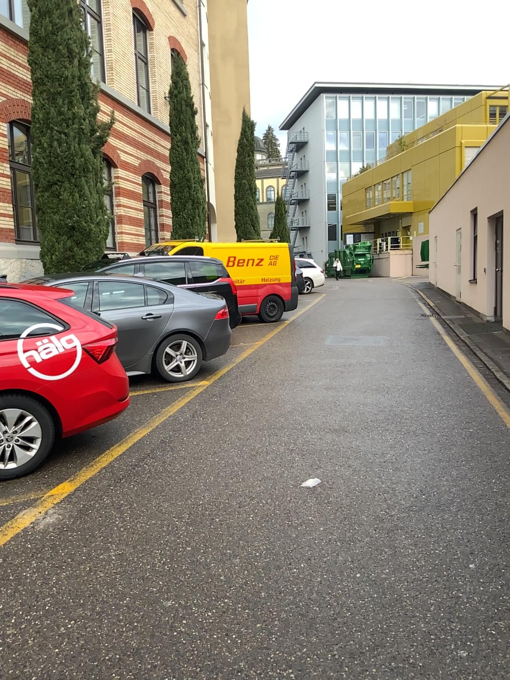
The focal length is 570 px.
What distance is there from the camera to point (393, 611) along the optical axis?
8.24 feet

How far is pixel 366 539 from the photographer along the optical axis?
10.3 ft

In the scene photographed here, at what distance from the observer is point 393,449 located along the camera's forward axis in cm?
450

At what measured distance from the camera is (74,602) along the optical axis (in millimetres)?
2621

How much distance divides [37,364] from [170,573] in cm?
199

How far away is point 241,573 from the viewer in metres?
2.83

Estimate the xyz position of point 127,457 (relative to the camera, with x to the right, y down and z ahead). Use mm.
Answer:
(-994, 978, 4449)

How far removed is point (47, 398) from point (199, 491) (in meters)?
1.35

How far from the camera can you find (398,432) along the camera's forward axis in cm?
482

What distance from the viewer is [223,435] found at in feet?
15.8

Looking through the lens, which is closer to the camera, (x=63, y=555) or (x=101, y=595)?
(x=101, y=595)

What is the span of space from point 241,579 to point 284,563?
0.26m

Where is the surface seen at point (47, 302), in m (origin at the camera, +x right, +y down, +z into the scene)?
(-1.64, -0.24, 4.50)

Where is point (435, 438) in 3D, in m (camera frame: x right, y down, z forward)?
(1.50, 0.87, 4.68)

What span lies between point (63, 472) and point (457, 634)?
2.87 meters

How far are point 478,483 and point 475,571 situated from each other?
3.73 feet

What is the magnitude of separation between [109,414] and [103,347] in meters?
0.55

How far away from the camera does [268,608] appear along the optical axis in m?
2.55

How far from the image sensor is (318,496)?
371 centimetres
